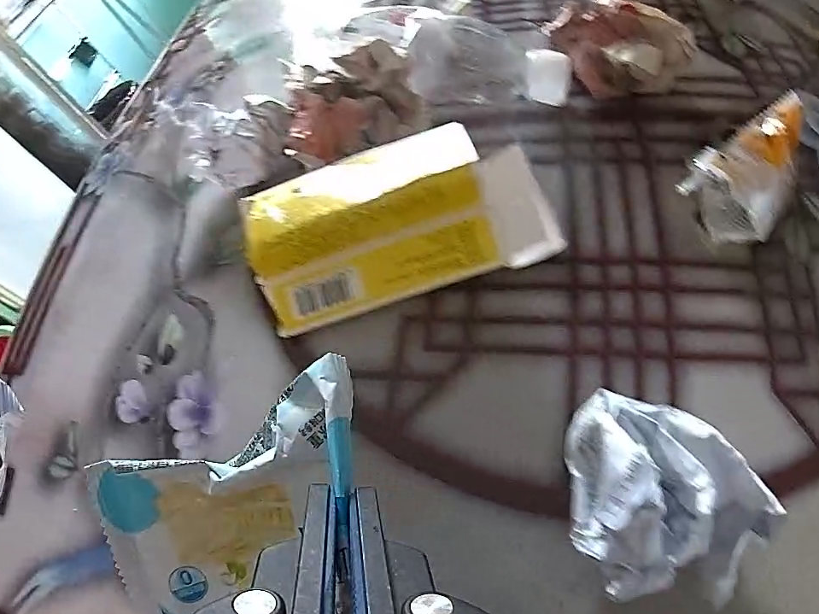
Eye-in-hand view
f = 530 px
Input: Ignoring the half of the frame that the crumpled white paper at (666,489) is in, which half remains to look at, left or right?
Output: Left
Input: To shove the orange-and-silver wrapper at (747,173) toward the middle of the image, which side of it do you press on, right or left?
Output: Right
